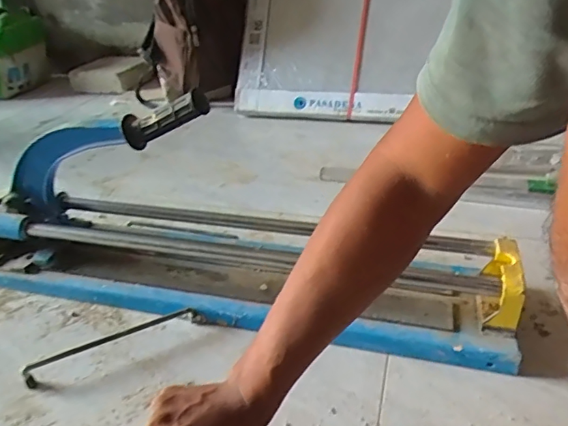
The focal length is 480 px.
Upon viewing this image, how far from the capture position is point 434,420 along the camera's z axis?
0.501m

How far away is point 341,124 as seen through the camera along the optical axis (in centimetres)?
127.2

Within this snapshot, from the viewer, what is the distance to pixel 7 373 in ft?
1.914

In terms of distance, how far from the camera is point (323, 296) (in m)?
0.391

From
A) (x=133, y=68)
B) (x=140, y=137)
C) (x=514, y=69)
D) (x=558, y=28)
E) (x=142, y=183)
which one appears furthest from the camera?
(x=133, y=68)

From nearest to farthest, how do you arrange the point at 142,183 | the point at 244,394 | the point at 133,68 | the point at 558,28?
the point at 558,28, the point at 244,394, the point at 142,183, the point at 133,68

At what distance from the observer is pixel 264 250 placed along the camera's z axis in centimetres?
74.3

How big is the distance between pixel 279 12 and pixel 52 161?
892mm

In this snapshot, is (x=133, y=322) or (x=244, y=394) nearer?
(x=244, y=394)

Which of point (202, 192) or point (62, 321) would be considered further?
point (202, 192)

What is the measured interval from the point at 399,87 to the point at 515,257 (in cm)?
77.5

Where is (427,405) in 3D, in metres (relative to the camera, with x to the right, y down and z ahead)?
(0.155, 0.209, 0.517)

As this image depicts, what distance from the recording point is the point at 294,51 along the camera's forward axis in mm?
1310

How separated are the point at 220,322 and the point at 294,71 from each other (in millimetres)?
860

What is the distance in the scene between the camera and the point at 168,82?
143.6 centimetres

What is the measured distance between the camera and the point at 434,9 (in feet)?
4.041

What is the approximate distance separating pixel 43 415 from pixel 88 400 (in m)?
0.049

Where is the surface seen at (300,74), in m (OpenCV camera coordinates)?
(0.044, -0.373, 1.299)

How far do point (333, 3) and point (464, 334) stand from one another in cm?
94.4

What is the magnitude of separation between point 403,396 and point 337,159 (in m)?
0.648

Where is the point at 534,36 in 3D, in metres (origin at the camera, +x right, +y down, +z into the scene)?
(0.121, -0.085, 0.234)

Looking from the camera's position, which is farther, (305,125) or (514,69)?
(305,125)

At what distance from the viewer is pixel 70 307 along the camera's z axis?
687mm
